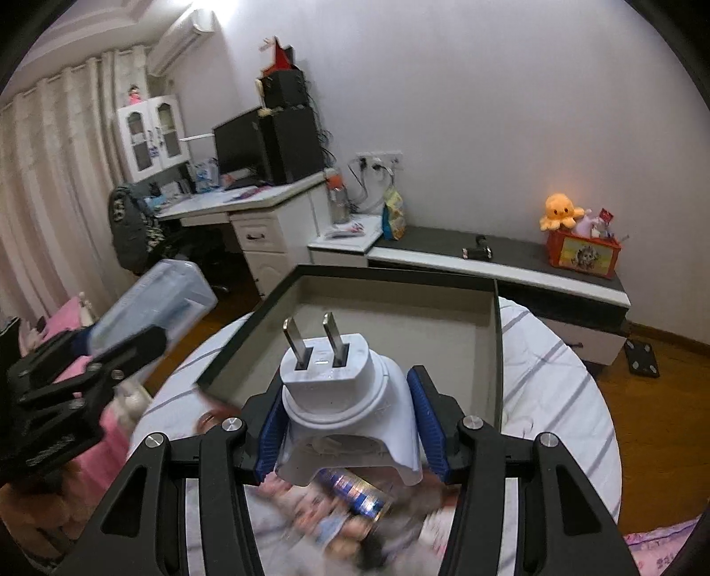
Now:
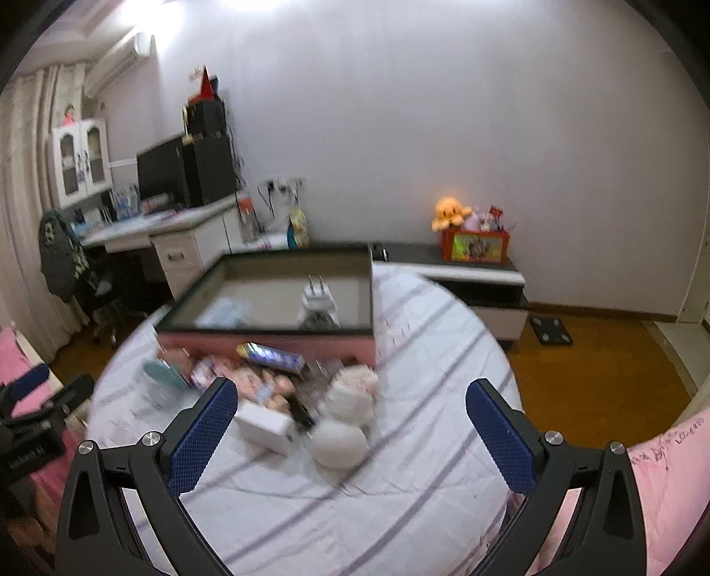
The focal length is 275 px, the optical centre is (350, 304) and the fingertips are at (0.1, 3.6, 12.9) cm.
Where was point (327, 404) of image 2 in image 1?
[409, 571]
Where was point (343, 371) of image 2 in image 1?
[437, 515]
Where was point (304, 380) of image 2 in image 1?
[387, 512]
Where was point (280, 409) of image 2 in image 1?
[346, 558]
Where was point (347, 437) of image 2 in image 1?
out of view
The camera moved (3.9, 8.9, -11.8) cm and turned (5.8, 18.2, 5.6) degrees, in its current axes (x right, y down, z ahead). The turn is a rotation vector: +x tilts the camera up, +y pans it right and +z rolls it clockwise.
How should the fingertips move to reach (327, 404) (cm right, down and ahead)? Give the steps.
Same point in image 1: (409, 571)
Lens distortion: too large to triangulate
Estimated depth ≈ 21.5 cm
Right of the camera ≈ -1.8 cm
Down from the camera ≈ 8.2 cm
From the fingertips = (right, down, depth) − fingertips = (-1.8, 8.2, 21.5) − (0.1, 3.6, 12.9) = (-1.9, 4.6, 8.6) cm
Between the fingers? no
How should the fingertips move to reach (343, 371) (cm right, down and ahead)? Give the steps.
Same point in image 1: (437, 515)
Lens distortion: too large to triangulate
Estimated depth ≈ 26.5 cm
Right of the camera ≈ -0.6 cm
Down from the camera ≈ 6.6 cm
From the fingertips = (right, down, depth) − fingertips = (-0.6, 6.6, 26.5) − (0.1, 3.6, 12.9) = (-0.7, 3.0, 13.6) cm
Between the fingers? no
